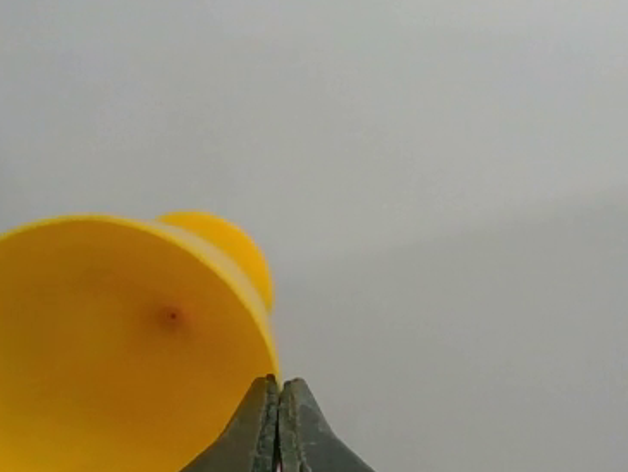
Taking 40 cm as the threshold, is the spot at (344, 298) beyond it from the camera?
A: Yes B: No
A: Yes
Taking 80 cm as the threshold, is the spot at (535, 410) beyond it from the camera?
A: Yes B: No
B: No
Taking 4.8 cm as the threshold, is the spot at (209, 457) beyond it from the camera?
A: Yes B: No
A: Yes
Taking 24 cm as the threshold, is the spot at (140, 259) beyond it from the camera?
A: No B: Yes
A: No
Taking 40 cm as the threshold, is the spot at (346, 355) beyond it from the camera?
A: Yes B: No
A: Yes
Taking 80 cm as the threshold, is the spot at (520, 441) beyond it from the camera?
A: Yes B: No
B: No
